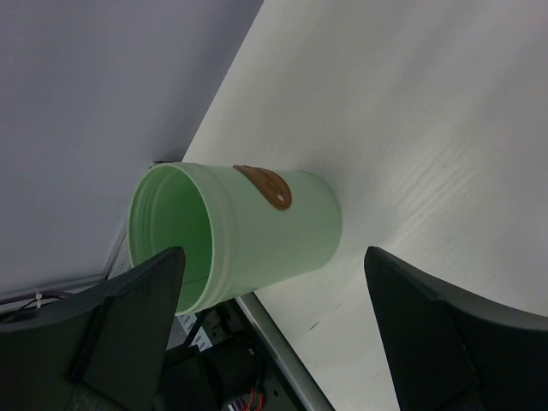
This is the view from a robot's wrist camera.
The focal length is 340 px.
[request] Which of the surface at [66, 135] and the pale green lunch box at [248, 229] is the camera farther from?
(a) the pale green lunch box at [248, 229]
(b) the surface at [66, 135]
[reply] b
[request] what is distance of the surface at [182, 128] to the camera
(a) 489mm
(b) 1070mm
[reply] a
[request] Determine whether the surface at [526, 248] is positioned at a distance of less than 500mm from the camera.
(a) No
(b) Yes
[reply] b
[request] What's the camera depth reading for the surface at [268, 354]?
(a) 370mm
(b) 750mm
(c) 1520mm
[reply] a
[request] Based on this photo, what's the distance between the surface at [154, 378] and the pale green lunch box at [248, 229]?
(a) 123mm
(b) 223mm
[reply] a
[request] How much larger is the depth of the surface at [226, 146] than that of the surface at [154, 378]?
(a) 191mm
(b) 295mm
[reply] b
